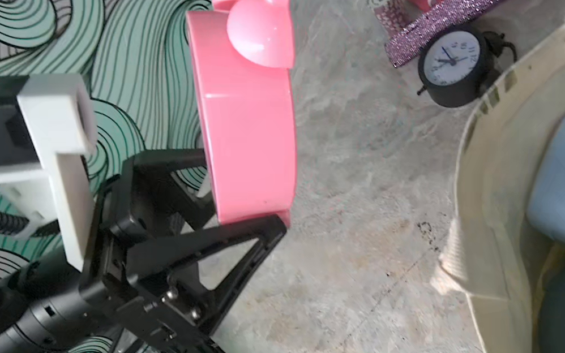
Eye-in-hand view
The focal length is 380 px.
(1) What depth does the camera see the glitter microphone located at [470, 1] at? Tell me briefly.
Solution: About 484 millimeters.
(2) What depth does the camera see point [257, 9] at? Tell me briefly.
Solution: About 180 millimeters.
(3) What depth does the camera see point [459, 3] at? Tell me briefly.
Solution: About 490 millimeters.
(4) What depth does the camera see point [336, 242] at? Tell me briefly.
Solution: About 525 millimeters.
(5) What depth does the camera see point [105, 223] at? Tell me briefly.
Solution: About 240 millimeters.
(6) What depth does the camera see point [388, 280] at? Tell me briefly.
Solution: About 452 millimeters.
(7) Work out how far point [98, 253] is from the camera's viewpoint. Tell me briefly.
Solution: Estimated at 229 millimeters.
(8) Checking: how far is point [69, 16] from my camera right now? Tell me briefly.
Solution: Its depth is about 663 millimeters.
